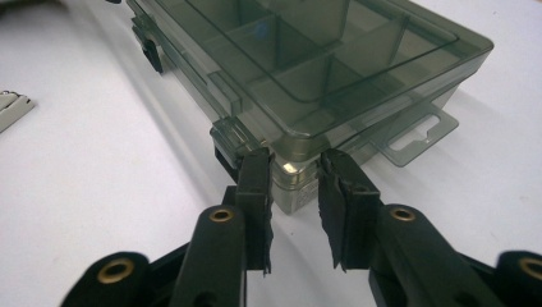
(1) How far is the point at <390, 141> from me, looking through this camera (mm)? Just the number.
Solution: 125
(2) For the log: distance between the box at <320, 65> and the point at <151, 27> (mm)? Just the number.
Solution: 112
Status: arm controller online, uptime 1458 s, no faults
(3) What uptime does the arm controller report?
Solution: 1458 s
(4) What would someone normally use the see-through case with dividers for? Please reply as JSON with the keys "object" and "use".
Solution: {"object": "see-through case with dividers", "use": "storing and sorting small items"}
(5) Let me know the depth of the point at <90, 164>. Answer in mm. Just the number.
Solution: 160
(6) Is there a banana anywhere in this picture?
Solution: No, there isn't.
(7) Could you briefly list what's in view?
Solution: A clear plastic compartment case, black gripper fingers, a white surface, and part of a pale object at the left edge.
(8) Guess how far the box at <320, 65> is from the lens. Answer in mm. Just the number.
Solution: 144
